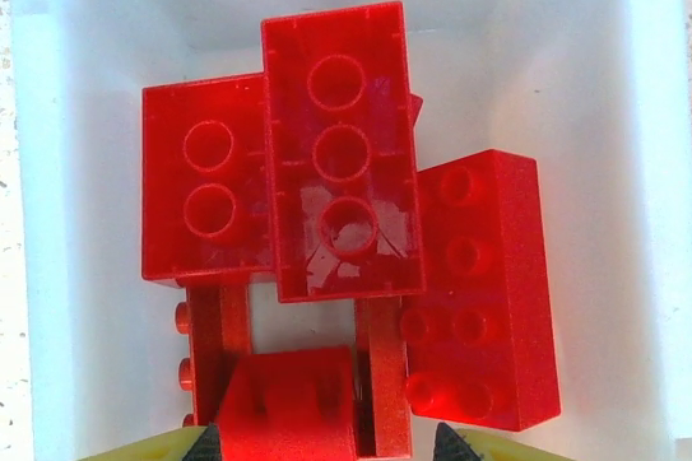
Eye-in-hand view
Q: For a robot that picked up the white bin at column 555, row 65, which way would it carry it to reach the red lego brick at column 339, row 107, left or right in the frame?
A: left
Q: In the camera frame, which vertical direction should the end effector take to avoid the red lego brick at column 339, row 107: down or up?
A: down
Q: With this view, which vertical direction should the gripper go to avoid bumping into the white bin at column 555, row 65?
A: down
